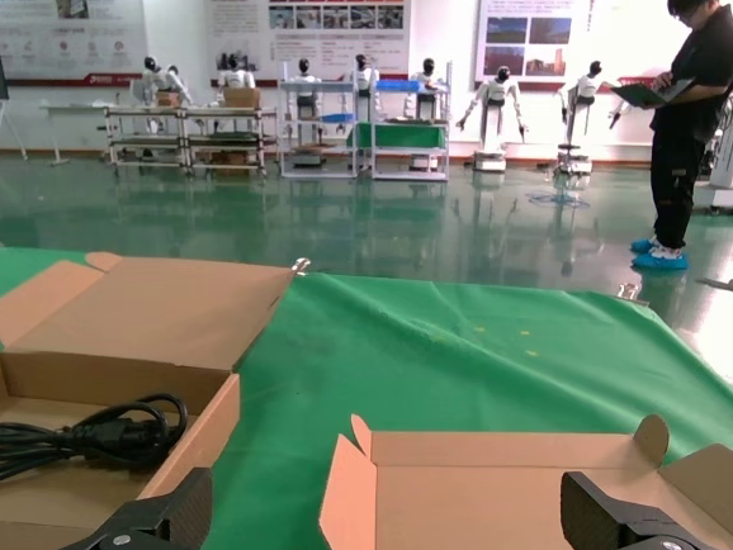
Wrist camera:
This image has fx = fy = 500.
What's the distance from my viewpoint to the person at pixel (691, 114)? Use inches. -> 99.3 inches
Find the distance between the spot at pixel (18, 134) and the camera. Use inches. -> 226.8 inches
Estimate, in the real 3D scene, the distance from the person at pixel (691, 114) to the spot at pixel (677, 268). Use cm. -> 100.9 centimetres
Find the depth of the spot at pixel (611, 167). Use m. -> 5.609 metres
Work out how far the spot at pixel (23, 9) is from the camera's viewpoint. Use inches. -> 212.0 inches
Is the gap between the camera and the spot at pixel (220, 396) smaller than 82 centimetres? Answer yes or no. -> yes
